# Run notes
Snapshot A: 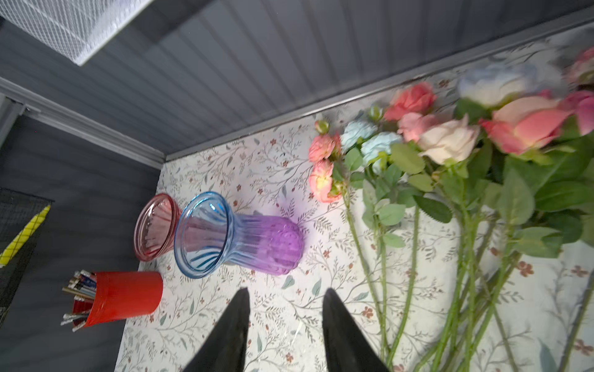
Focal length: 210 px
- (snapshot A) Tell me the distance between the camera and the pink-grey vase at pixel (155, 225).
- Depth: 35.8 centimetres.
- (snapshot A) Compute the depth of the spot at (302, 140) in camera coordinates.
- Roughly 50.2 centimetres from the viewpoint.
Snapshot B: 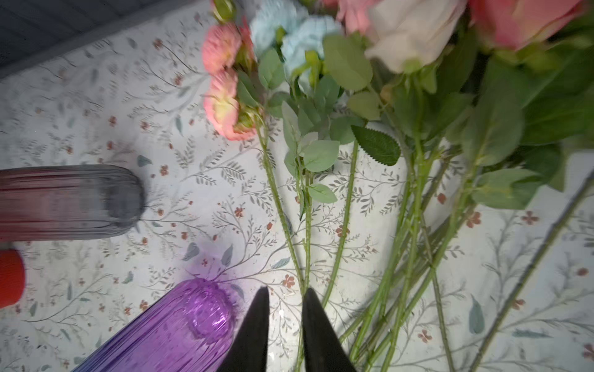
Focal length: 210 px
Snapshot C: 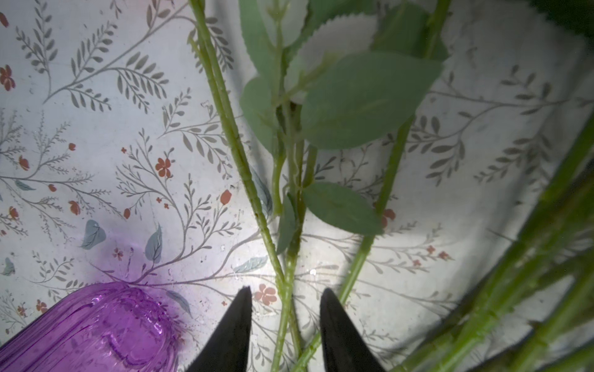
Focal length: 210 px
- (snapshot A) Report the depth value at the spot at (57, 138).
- About 59.1 centimetres.
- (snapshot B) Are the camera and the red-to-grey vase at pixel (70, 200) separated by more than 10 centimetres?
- yes
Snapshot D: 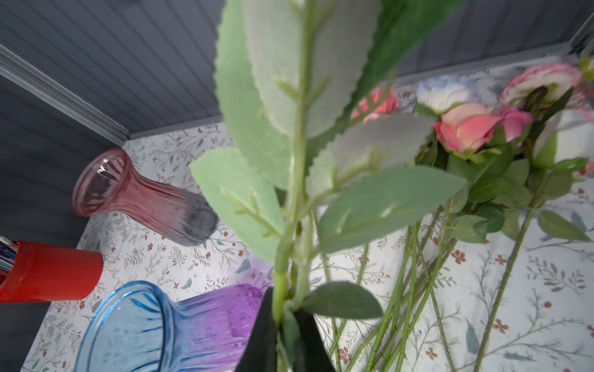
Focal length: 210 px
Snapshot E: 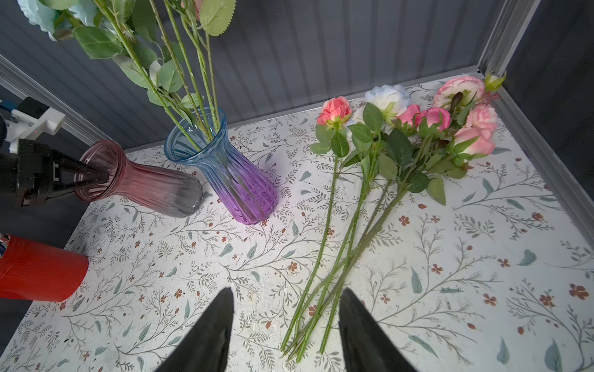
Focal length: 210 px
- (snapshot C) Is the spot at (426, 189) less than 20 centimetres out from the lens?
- yes
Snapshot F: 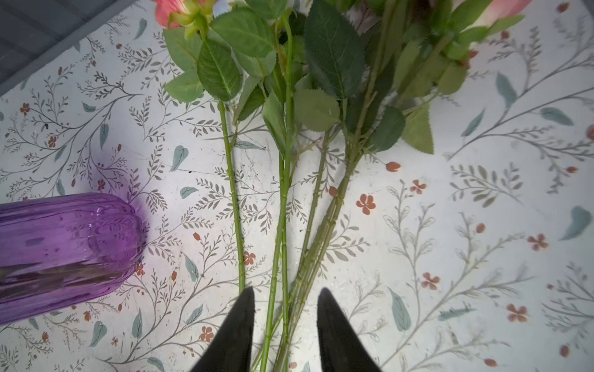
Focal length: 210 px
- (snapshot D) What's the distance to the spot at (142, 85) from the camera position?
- Roughly 56.9 centimetres from the viewpoint.
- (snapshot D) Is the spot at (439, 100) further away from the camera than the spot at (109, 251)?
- no
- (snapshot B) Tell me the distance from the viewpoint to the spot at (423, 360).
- It's roughly 21.7 centimetres from the lens.
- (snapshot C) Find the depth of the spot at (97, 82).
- Somewhere near 13.8 centimetres.
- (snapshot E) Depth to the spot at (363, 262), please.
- It's about 34.7 centimetres away.
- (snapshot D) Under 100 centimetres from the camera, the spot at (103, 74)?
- yes
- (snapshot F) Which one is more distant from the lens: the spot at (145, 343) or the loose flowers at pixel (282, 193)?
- Looks like the spot at (145, 343).
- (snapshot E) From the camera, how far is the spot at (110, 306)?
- The spot at (110, 306) sits about 45.4 centimetres away.
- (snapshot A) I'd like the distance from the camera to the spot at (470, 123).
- Roughly 29.5 centimetres.
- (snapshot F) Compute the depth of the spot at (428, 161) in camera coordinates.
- 18.3 centimetres or so.
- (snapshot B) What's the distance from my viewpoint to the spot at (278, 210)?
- That's 25.5 centimetres.
